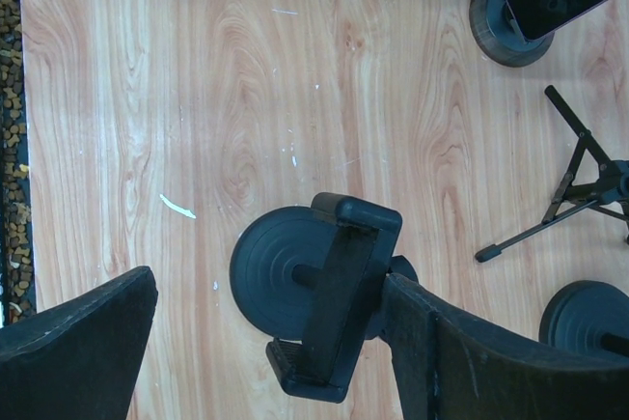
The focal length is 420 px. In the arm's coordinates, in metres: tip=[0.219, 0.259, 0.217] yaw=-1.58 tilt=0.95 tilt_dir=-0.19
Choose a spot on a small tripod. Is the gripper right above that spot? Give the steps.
Small tripod: pixel (623, 181)
Where the gripper would land: (219, 264)
Offset right in the image ≈ 0.323 m
Offset up in the image ≈ 0.065 m
Image right, in the arm's axes = (cos(yaw), sin(yaw)) = (cos(-1.58), sin(-1.58)) = (-0.009, -1.000)
Image up, in the arm's axes = (-sin(yaw), cos(yaw)) = (1.000, -0.009)
Move = offset right · image right + offset up · image up = 0.323 · (-0.009, -1.000) + 0.065 · (1.000, -0.009) = (0.062, -0.324) m
Target = tip + move = (0.219, 0.259) + (0.062, -0.324) = (0.281, -0.065) m
Length of the move = √(0.062² + (-0.324)²) = 0.330 m
Lined up (within 0.02 m)? 0.330 ≥ 0.02, so no
